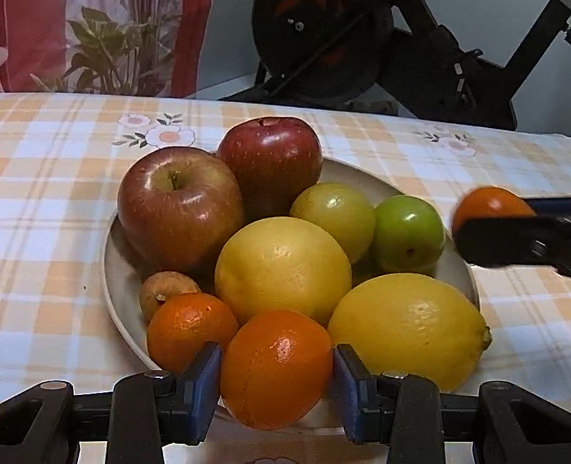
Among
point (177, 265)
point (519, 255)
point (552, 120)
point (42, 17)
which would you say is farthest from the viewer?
point (552, 120)

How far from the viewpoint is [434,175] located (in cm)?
38.4

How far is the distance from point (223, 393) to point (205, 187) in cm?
10.2

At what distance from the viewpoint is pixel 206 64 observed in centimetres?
145.9

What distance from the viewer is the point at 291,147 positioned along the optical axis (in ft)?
0.847

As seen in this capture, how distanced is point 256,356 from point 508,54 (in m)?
1.405

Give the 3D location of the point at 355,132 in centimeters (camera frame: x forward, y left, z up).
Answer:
(41.8, -6.3, 8.9)

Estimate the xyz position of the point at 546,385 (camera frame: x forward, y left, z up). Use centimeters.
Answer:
(23.2, -15.0, -8.7)

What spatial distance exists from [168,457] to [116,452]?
119mm

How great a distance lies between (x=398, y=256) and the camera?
0.830 feet

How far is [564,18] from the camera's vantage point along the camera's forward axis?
0.883m

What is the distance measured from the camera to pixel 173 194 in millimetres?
211

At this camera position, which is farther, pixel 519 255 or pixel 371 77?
pixel 371 77

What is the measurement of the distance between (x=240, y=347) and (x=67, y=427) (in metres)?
0.069

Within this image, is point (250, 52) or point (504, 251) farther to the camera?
point (250, 52)

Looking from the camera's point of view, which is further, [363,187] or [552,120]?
[552,120]

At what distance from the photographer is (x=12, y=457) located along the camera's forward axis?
0.061 meters

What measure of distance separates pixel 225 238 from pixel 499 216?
120 millimetres

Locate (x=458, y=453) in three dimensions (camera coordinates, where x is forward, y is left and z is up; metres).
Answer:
(0.196, -0.082, -0.104)

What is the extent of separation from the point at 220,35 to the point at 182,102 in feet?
3.809

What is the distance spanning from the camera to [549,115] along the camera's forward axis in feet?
4.072

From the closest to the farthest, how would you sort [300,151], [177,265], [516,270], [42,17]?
[177,265] → [300,151] → [516,270] → [42,17]

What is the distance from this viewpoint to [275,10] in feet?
4.380
